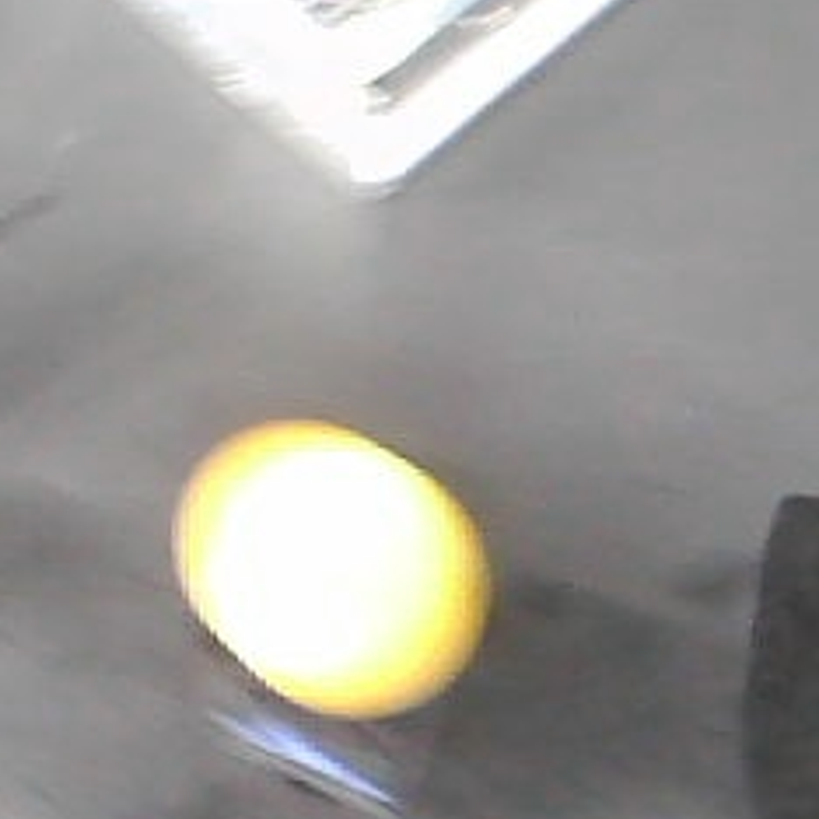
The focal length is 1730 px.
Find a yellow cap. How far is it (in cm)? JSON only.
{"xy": [330, 561], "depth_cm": 25.5}
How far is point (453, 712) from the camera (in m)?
0.316
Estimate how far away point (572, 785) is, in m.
0.308
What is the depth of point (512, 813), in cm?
30.6
